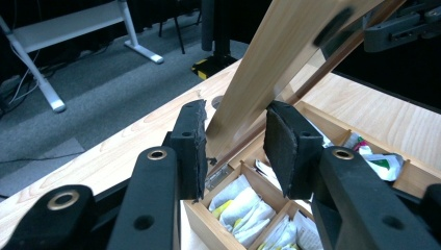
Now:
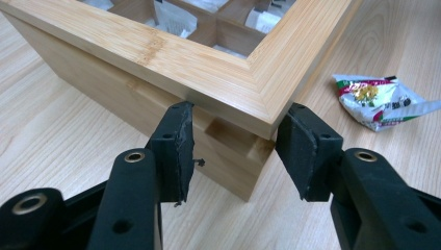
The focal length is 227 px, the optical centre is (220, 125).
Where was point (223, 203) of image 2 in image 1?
out of view
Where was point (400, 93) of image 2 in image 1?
out of view
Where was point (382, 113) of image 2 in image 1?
out of view
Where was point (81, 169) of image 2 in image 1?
out of view
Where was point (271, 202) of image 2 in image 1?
out of view
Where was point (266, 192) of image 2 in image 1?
out of view
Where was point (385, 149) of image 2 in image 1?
out of view
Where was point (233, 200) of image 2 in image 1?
out of view
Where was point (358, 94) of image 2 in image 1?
out of view
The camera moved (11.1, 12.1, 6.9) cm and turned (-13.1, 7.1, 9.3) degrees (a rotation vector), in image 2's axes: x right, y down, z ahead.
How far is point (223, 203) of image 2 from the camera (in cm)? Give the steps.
In image 1: out of view, so can't triangulate
Depth by eye ~ 16.6 cm
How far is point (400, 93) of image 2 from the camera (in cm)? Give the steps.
In image 1: out of view, so can't triangulate
Depth by eye ~ 19.2 cm
